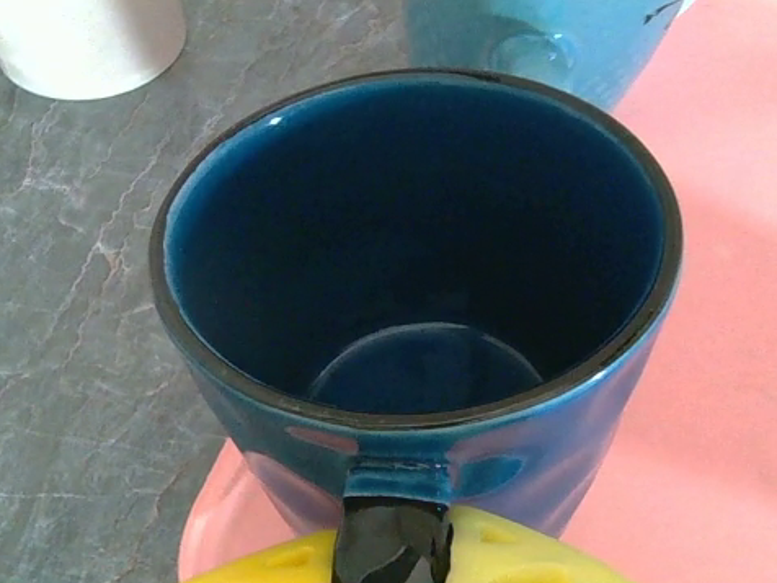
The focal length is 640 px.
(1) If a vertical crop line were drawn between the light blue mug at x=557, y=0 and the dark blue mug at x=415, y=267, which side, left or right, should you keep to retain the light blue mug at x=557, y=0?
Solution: right
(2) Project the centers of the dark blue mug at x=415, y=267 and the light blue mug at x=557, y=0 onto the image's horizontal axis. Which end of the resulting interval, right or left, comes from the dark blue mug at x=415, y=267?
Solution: left
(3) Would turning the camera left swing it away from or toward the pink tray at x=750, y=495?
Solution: away from
